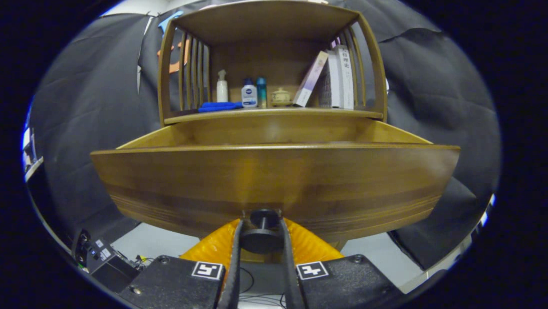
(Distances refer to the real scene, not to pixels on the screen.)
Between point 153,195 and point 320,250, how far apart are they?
168mm

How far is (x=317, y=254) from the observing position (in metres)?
0.076

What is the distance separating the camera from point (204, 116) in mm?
319

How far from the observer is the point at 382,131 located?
27.2 centimetres

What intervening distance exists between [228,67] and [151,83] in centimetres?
73.4

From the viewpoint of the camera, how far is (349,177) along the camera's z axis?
12.1 centimetres

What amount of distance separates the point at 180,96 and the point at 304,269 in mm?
514

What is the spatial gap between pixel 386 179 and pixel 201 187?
169mm

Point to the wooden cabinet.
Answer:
(269, 24)

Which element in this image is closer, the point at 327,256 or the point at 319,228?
the point at 327,256

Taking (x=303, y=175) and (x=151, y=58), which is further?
(x=151, y=58)

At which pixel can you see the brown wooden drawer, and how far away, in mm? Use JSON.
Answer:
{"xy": [274, 180], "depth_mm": 123}

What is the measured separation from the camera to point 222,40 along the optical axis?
48.0 centimetres

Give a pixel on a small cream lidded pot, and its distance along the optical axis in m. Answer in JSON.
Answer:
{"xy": [282, 96], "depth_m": 0.553}

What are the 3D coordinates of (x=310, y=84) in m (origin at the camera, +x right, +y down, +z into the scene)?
(0.118, -0.251, 0.450)

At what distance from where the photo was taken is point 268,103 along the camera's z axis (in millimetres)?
635

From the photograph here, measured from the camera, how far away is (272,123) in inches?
15.22

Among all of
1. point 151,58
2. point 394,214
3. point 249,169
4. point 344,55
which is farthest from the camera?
point 151,58

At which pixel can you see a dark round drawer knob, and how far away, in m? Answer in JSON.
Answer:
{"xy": [261, 239], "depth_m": 0.098}

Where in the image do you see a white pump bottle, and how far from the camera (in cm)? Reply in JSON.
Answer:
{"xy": [223, 87], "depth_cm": 56.7}

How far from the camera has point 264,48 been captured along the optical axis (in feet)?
1.777

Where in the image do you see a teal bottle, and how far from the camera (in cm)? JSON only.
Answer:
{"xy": [261, 92], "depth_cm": 59.9}

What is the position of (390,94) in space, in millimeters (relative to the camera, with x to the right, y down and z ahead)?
(754, -438, 746)
